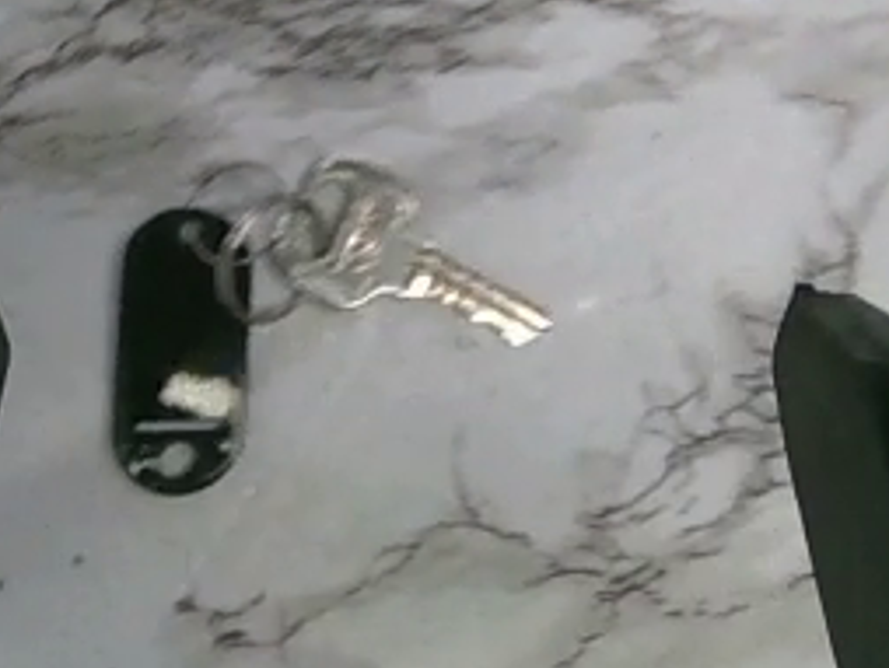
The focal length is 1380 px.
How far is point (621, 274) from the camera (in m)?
0.26
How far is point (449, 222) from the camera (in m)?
0.25
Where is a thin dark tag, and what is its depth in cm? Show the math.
Pixel: (183, 347)
Edge pixels: (177, 495), (185, 212)
Size in pixels = √((185 - 177)² + (495 - 212)²) = 283 px
Real size ≈ 4.8 cm
Depth = focal length × real size / size in pixels = 1380 × 4.8 / 283 = 23.4 cm
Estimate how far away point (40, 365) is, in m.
0.22
